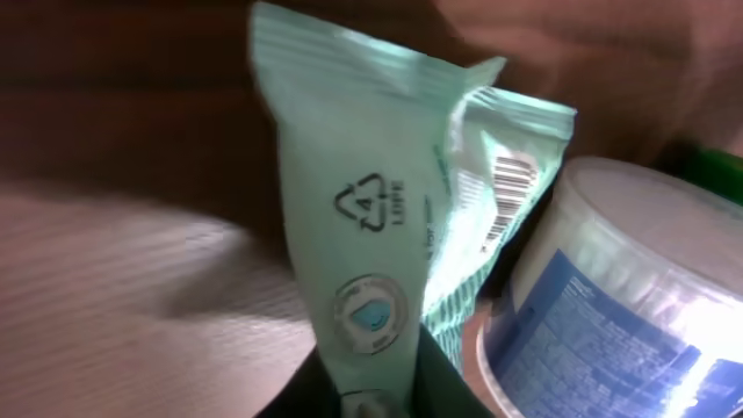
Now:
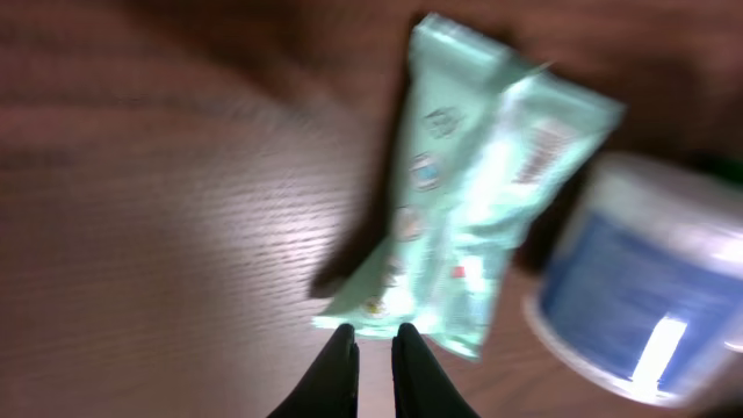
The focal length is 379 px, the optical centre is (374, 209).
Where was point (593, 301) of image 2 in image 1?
[575, 381]
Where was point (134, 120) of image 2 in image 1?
out of view
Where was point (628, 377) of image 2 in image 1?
out of view
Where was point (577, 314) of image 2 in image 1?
[553, 392]
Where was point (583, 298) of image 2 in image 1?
[561, 375]
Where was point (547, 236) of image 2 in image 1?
[508, 264]
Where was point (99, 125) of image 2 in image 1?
out of view
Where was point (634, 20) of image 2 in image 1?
out of view
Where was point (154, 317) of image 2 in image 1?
out of view
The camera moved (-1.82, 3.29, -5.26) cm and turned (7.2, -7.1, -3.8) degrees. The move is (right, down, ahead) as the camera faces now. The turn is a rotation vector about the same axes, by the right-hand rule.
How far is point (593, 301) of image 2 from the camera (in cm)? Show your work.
Match in image 1: (575, 381)
Lens distortion: small
Corrected for the turn = (575, 381) rotated by (-7.2, 7.1, 3.8) degrees = (642, 477)
Parallax in y = 477 - 301 = 176 px
Pixels from centre = 477 - 209 = 268 px
Depth = (focal length × move down - pixels from centre × move ahead) / parallax = (379 × 3.29 - 268 × (-5.26)) / 176 = (1246.91 - (-1409.68)) / 176 = 2656.59 / 176 = 15.1 cm
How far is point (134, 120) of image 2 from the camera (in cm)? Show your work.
Match in image 1: out of view, so can't triangulate
Estimated depth ≈ 12.2 cm
